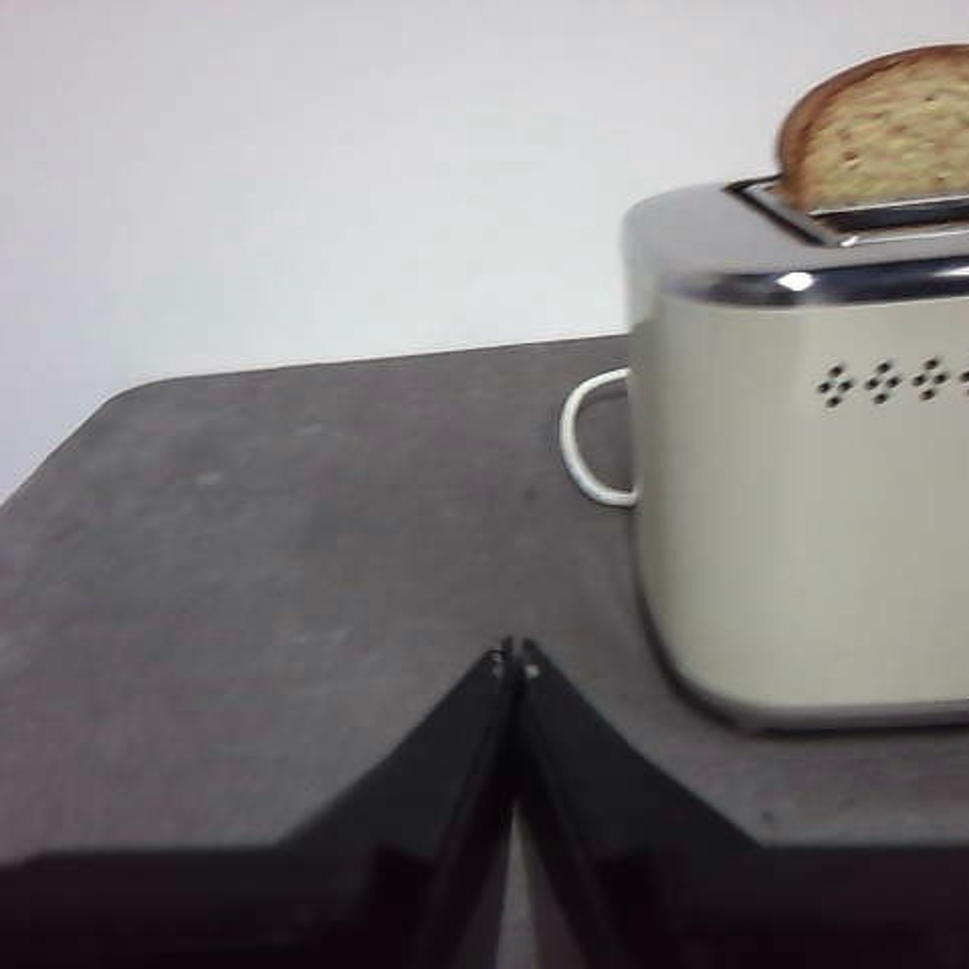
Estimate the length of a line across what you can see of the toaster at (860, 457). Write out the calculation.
Actual span ≈ 17.8 cm
Edges: (848, 211), (874, 723)
Apparent span = √((874 − 848)² + (723 − 211)²) = 513 px
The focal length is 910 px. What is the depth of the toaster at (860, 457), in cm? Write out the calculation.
Depth = focal length × actual span / apparent span = 910 × 17.8 / 513 = 31.6 cm
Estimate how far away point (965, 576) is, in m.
0.298
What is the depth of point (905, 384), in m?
0.267
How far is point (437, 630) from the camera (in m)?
0.431
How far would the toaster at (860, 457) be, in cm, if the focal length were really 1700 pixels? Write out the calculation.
Depth = focal length × actual span / apparent span = 1700 × 17.8 / 513 = 59.0 cm
